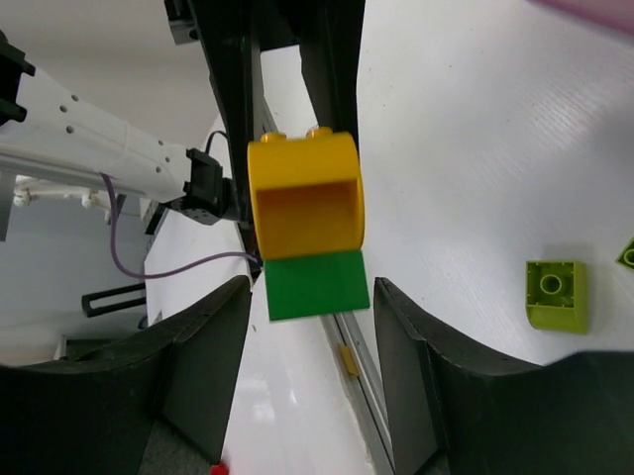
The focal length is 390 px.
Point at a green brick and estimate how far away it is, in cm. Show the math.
Position in the image: (322, 284)
Opposite edges: (266, 291), (365, 278)
Apparent span = sqrt((365 - 266)**2 + (291 - 278)**2) = 100 px
Real span ~ 3.1 cm
Depth = focal length * real span / apparent span = 390 * 3.1 / 100 = 12.1 cm
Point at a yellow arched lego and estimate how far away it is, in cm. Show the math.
Position in the image: (304, 180)
Opposite edges: (299, 139), (314, 253)
Apparent span = sqrt((314 - 299)**2 + (253 - 139)**2) = 115 px
Real span ~ 3.5 cm
Depth = focal length * real span / apparent span = 390 * 3.5 / 115 = 11.9 cm
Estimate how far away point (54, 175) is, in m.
0.690
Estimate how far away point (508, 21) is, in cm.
33.0
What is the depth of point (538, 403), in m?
0.040
